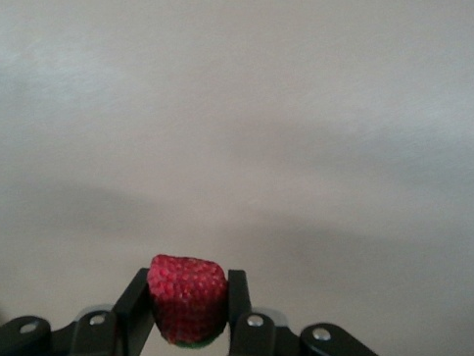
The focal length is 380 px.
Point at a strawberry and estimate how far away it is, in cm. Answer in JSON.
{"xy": [187, 286], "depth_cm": 12.8}
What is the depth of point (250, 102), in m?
0.252
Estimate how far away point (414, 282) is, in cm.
26.4
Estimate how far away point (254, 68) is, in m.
0.249
